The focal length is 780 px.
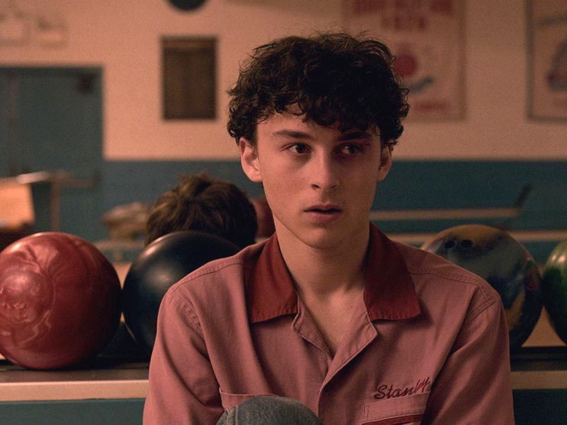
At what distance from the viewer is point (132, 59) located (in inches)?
305

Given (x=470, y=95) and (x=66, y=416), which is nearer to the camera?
(x=66, y=416)

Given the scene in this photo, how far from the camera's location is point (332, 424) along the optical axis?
4.31ft

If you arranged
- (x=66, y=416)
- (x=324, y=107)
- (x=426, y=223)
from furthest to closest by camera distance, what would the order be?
(x=426, y=223), (x=66, y=416), (x=324, y=107)

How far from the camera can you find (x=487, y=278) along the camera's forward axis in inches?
70.3

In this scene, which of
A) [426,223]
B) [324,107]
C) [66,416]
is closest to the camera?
[324,107]

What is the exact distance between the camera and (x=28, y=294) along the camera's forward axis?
5.76 feet

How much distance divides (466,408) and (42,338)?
3.20 feet

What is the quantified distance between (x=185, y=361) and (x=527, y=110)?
700 centimetres

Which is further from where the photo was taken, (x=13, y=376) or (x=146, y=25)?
(x=146, y=25)

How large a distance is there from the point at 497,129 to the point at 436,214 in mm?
1296

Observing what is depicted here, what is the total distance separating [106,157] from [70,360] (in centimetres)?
616

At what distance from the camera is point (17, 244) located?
185 centimetres

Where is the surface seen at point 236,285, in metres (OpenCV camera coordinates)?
(-0.08, 0.13, 1.36)

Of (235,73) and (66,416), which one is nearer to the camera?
(66,416)

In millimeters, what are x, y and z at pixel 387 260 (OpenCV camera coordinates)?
(184, 86, 1373)

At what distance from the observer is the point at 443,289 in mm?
1337

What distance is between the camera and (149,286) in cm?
179

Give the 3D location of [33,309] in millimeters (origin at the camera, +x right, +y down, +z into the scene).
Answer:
(-552, 214, 1752)

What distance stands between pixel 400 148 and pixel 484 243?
5.88m

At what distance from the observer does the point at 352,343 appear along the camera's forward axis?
1312 mm

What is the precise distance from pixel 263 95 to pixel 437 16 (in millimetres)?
6756

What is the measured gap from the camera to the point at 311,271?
4.53 ft
